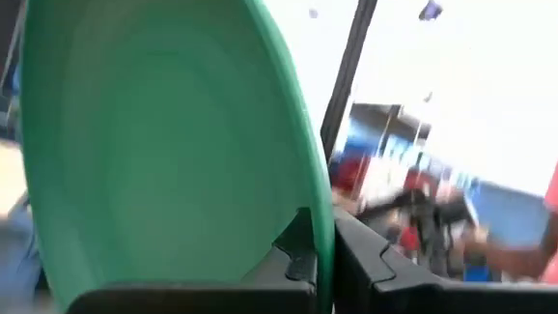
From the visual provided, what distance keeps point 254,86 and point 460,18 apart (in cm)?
410.3

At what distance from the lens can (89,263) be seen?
17.9cm

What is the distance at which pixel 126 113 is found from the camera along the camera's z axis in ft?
0.548

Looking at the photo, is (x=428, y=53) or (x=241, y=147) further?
(x=428, y=53)

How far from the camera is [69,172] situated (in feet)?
0.610

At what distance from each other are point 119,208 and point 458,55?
4.165 meters

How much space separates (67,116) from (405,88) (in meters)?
4.177

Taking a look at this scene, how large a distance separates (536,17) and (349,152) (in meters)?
2.397

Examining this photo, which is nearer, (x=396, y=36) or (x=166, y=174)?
(x=166, y=174)

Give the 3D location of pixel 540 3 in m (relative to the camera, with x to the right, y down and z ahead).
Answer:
(2.602, -1.531, 3.037)

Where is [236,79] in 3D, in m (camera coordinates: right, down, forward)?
(-0.017, -0.031, 0.128)

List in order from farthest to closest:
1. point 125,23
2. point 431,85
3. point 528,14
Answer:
point 431,85
point 528,14
point 125,23

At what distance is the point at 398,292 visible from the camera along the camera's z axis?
0.045 m

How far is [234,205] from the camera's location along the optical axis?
0.459 feet

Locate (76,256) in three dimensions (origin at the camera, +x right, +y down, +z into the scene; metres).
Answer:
(-0.116, 0.057, 0.180)

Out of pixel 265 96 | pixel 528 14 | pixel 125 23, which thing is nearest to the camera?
pixel 265 96

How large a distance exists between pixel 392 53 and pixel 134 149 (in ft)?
13.603

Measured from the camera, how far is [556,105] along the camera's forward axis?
334.9 centimetres

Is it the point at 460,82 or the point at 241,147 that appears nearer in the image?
the point at 241,147

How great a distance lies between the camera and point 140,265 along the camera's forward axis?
167mm

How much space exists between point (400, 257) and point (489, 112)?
436.1cm

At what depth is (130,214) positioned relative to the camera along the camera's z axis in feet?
0.563

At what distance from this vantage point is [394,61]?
12.626 feet
